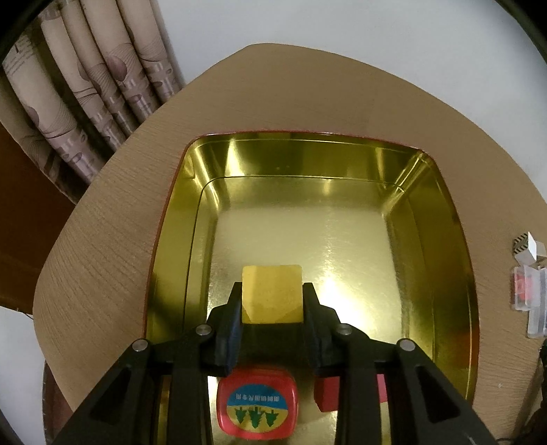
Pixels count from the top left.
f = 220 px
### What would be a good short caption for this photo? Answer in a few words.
Gripper holding a block above a tin

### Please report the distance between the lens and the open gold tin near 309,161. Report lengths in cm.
approx. 15.0 centimetres

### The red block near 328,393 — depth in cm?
approx. 8.6 centimetres

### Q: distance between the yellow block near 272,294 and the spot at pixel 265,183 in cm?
approx. 9.1 centimetres

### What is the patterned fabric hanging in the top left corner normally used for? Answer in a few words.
Covering a window

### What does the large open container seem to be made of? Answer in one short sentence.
It seems to be made of shiny metal.

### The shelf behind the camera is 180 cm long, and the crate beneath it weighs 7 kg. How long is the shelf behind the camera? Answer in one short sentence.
The shelf is 180 cm long.

